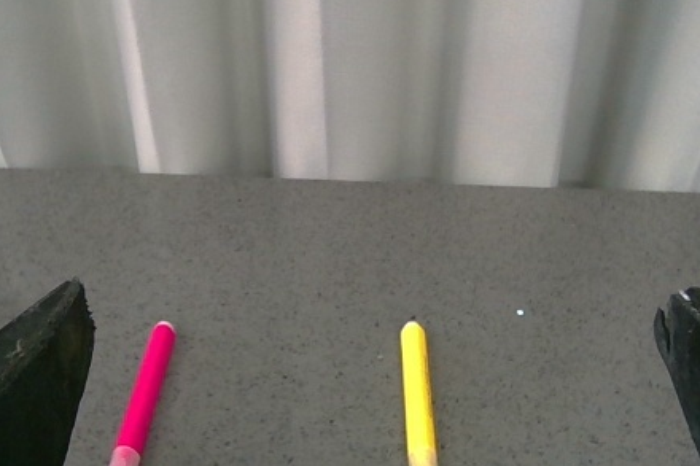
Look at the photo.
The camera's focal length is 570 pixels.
The yellow marker located at (x=419, y=411): lateral and vertical shift needed to align the TCP in inches?

right 2.3, down 9.1

lateral offset of the pink pen located at (x=140, y=414) from the gripper fingers in inches?

left 4.3

Distance the end effector must still advance to draw even with the pink pen located at (x=140, y=414) in inches? Digits only.

5.5

how far forward along the gripper's pointing direction is the yellow marker located at (x=419, y=411) relative to the finger tips
Give it in inches. Digits only.

5.5

